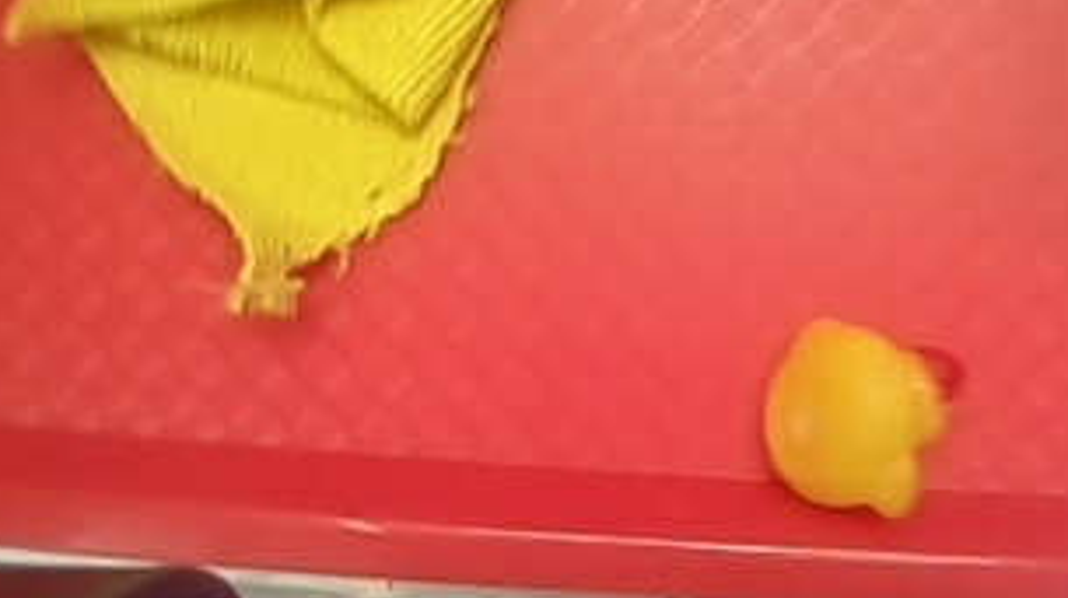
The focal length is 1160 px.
**Which way should the camera turn, right or left, for the yellow duck to leave the frame before whatever is at the centre of the current view does?
a. right
b. left**
b

**Is less or more of the yellow duck found on the photo's right half than on its left half?
a. more
b. less**
a

